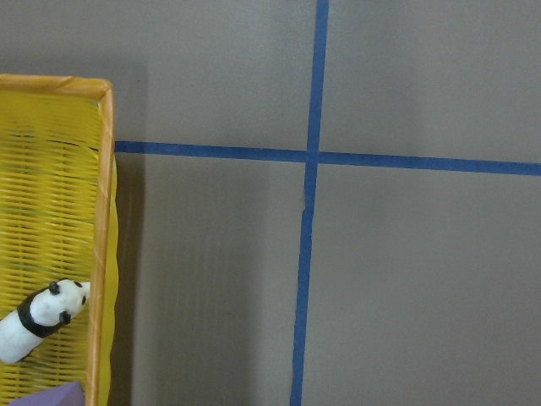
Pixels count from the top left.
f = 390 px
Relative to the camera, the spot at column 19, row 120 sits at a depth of 31.6 centimeters.
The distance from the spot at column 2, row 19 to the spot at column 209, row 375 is 36.3 centimeters.
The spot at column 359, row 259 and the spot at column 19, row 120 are 30.2 centimeters apart.
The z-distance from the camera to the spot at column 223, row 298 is 33.8 centimeters.
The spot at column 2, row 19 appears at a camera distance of 34.4 centimeters.
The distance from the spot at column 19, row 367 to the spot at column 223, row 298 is 18.9 centimeters.
